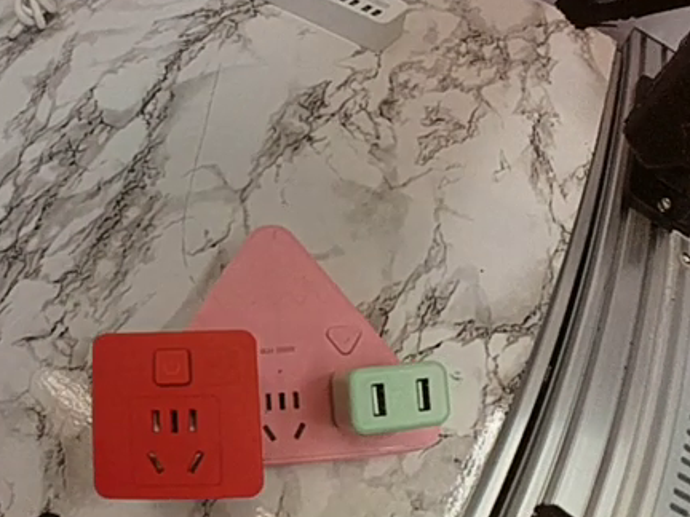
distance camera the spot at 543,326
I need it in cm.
Looks like 32.0 cm.
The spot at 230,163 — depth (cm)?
34.6 cm from the camera.
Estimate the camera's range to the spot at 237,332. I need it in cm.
Its depth is about 18.4 cm.
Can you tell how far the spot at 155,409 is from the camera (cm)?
The depth is 17.0 cm.
